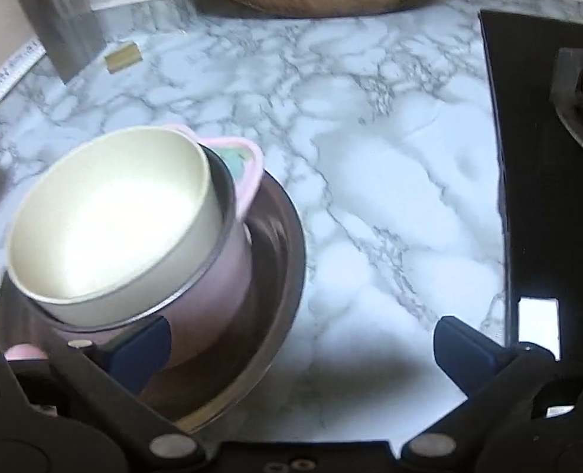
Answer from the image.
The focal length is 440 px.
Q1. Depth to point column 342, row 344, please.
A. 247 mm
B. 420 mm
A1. A

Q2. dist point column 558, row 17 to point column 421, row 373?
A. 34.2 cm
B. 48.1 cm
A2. B

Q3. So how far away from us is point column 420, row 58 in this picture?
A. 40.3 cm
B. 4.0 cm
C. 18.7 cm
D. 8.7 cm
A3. A

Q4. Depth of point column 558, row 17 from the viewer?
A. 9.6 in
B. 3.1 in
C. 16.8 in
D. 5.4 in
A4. C

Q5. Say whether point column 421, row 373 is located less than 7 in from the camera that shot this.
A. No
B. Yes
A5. A

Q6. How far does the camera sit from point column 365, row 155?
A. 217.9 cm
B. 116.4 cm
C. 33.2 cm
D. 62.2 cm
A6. C

